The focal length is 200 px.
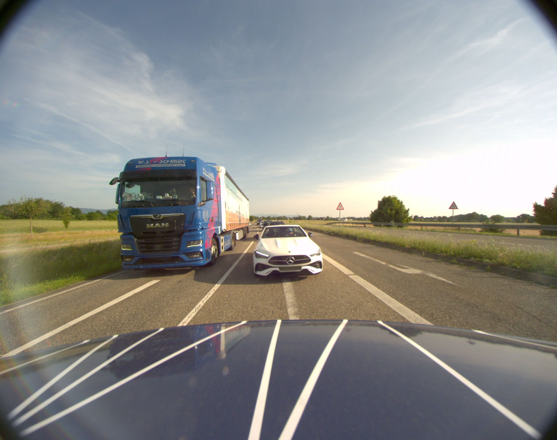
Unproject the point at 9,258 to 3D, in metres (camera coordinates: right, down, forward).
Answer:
(-12.78, 1.74, 9.27)

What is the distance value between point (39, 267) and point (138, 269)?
225 inches

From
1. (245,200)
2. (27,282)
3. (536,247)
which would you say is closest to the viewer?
(27,282)

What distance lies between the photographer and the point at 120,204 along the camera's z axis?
5.69 m

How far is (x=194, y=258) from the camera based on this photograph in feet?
18.7

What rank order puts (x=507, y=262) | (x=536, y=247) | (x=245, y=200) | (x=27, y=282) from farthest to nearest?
(x=245, y=200), (x=536, y=247), (x=27, y=282), (x=507, y=262)

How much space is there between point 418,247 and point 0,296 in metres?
13.7

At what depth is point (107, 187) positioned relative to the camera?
5.34m

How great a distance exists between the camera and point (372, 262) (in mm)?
7258

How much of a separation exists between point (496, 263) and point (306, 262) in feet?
17.7

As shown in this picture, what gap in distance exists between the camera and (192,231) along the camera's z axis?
18.4 feet

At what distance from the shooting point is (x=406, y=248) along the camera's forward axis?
8.81 m

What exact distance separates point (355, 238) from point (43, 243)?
93.1ft

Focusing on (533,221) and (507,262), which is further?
(533,221)

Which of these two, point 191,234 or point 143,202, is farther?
point 143,202

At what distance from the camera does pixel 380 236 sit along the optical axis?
12218 mm

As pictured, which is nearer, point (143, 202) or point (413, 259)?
point (143, 202)

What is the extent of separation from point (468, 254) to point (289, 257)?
6287 millimetres

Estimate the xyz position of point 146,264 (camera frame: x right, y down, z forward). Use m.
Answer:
(-3.74, 1.18, 5.50)

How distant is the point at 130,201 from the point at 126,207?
0.19 metres

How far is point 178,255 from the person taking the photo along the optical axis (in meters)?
5.57

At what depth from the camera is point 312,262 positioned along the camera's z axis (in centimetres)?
488

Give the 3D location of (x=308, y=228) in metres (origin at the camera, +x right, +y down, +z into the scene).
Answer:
(4.29, 0.88, 29.41)
